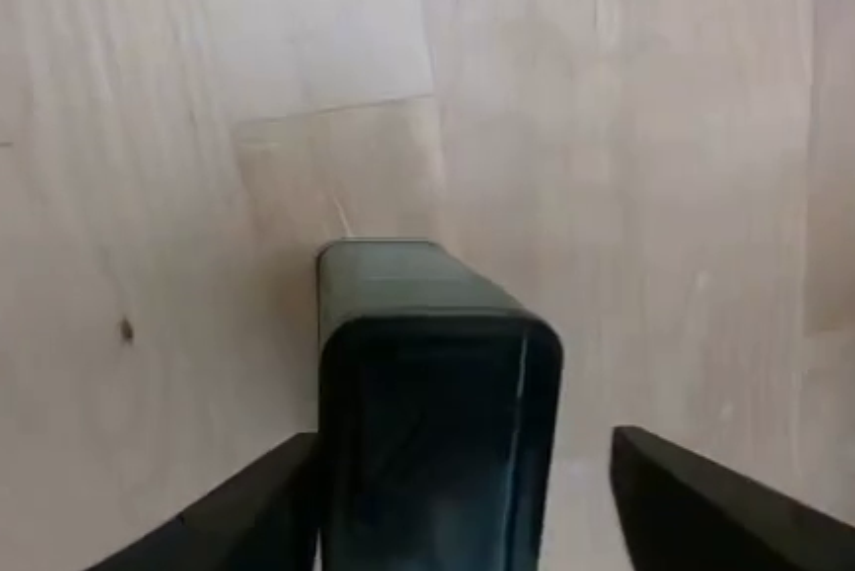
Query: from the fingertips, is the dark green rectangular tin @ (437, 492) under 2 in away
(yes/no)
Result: Yes
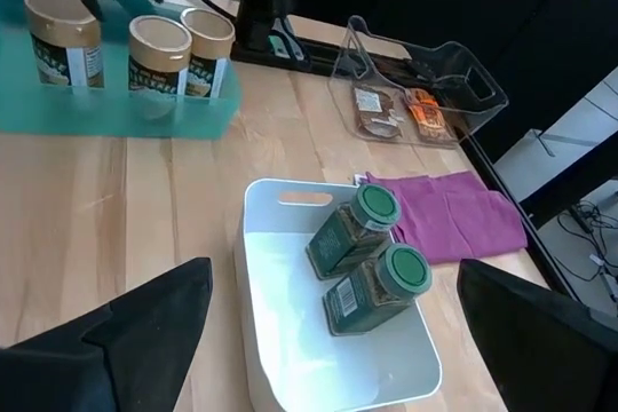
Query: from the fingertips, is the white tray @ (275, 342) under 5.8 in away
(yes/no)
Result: No
